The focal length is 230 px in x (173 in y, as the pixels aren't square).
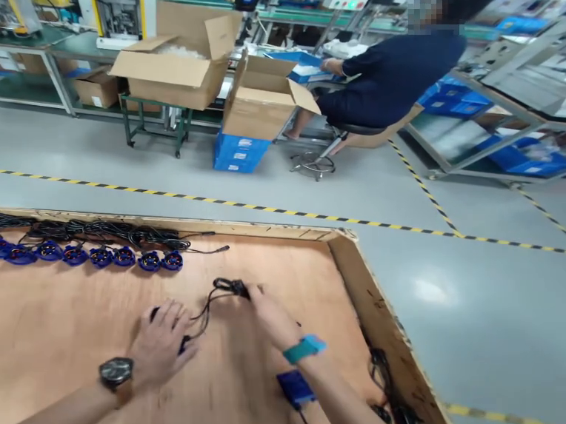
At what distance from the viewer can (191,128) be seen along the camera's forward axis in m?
1.965

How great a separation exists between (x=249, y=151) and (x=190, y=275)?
1.541 meters

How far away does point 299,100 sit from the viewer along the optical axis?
5.126 ft

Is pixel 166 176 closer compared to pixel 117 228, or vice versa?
pixel 117 228

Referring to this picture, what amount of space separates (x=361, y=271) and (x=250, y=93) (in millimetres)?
1421

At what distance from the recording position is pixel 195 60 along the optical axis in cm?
130.5

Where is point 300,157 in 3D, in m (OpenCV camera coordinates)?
(0.142, -0.675, 2.445)

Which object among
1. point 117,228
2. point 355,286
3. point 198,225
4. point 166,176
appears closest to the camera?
point 117,228

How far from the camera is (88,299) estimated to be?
38.4 centimetres

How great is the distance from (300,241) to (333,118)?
1538 mm

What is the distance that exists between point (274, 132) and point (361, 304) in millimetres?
1455

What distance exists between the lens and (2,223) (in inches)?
14.04

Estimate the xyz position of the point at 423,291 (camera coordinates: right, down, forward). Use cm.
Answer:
(80.2, 66.3, 204.9)

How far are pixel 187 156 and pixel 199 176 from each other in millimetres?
276

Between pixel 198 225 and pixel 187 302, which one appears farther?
pixel 198 225

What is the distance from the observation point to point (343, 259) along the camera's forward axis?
72.6cm

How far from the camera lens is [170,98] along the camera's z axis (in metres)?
1.250

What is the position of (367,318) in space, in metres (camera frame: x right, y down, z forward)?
(0.162, 0.307, 0.653)

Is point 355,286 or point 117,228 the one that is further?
point 355,286

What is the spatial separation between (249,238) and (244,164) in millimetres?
1497

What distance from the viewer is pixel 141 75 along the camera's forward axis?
1.069 m

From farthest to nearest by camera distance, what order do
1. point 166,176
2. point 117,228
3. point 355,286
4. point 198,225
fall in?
point 166,176, point 355,286, point 198,225, point 117,228

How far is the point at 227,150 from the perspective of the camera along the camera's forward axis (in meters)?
1.748
